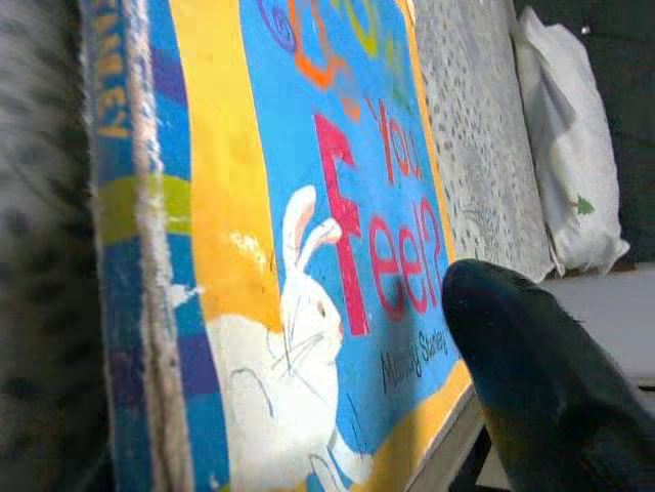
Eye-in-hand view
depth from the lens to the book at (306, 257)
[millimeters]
Depth: 82mm.
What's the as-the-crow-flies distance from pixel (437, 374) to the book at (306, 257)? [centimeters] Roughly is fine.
Around 7cm, point to point.
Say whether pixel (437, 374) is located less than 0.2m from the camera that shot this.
yes
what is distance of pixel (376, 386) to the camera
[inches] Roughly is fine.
It's 4in away.
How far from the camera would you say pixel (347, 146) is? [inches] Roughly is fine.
Estimated at 4in.
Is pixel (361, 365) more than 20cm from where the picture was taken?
no
